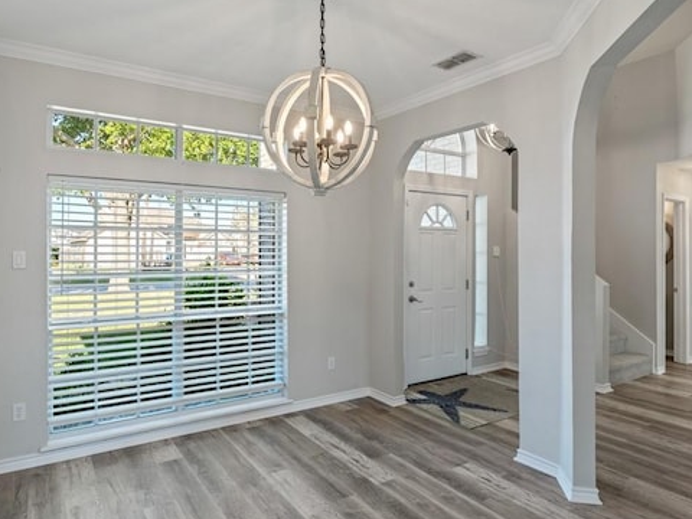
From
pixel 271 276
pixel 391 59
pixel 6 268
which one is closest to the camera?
pixel 6 268

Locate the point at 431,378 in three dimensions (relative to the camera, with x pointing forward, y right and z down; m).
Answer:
(5.09, 0.96, 1.35)

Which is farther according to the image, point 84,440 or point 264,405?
point 264,405

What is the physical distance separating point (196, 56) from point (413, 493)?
128 inches

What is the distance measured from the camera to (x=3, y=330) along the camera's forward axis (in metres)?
2.77

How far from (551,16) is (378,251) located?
2398 millimetres

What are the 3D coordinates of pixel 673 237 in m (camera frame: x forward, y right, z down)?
(6.43, 4.48, -0.30)

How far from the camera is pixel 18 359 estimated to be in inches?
111

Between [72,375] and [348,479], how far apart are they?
2.07m

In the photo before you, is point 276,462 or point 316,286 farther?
point 316,286

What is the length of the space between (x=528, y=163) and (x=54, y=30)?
325cm

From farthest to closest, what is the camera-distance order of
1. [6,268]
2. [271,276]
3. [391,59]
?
1. [271,276]
2. [391,59]
3. [6,268]

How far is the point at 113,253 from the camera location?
3.16 metres

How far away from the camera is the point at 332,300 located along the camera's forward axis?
4.33m

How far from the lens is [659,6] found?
6.44ft

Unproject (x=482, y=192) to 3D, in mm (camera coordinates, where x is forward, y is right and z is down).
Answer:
(5537, 1640, -811)

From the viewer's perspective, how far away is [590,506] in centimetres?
261

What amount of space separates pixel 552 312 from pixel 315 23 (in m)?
2.40

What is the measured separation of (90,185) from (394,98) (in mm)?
2678

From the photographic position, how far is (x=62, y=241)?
303cm

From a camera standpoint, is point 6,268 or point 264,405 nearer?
point 6,268

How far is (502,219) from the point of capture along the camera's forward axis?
19.0 ft

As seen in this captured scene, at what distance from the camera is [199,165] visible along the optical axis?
357 cm
